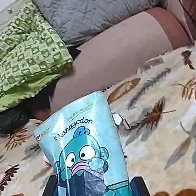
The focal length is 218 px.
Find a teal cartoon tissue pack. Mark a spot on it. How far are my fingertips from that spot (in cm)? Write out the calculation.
Where the fingertips would meet: pixel (96, 185), depth ≈ 12.9 cm
Teal cartoon tissue pack: pixel (90, 171), depth ≈ 10.7 cm
Ahead = object depth − fingertip depth = 10.7 − 12.9 = -2.2 cm
Right of the fingertips ≈ -0.3 cm
Down from the fingertips ≈ -1.4 cm
Straight-line distance = √(ahead² + right² + down²) = √((-2.2)² + (-0.3)² + (-1.4)²) = 2.6 cm
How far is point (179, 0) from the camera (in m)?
0.792
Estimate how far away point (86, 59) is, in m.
0.904
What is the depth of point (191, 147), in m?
0.365
